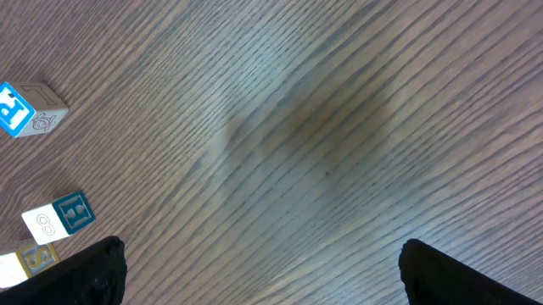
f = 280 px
| the blue-faced cube near <25, 108> offset left or right (mm; positive means right) | -182 |
| fingertip plane to the blue-faced cube near <25, 108> (mm) | 125 |
